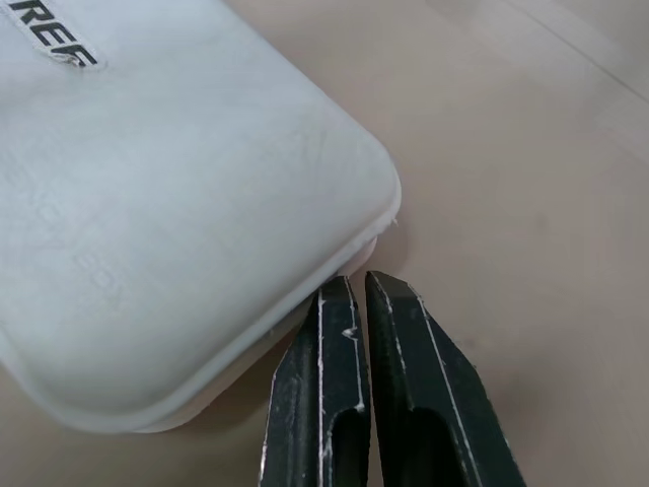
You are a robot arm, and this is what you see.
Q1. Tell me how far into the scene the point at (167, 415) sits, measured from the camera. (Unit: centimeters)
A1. 6.7 cm.

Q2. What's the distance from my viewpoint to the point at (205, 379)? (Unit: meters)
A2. 0.071 m.

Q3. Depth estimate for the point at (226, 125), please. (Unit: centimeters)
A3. 9.2 cm.

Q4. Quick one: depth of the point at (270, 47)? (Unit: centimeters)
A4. 10.7 cm.

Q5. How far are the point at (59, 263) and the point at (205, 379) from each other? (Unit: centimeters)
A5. 3.5 cm.

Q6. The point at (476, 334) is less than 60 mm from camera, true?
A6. No.

